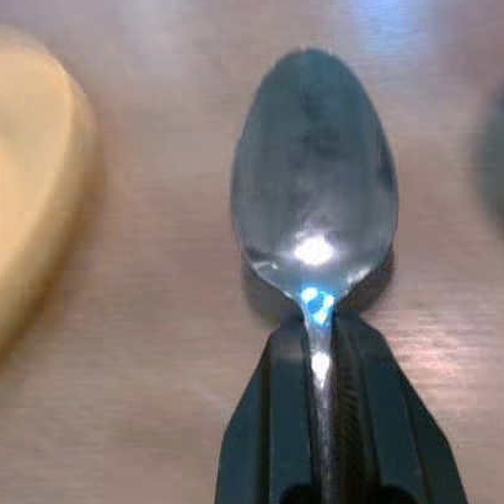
the spoon bowl width (real) (centimeters): 3.8
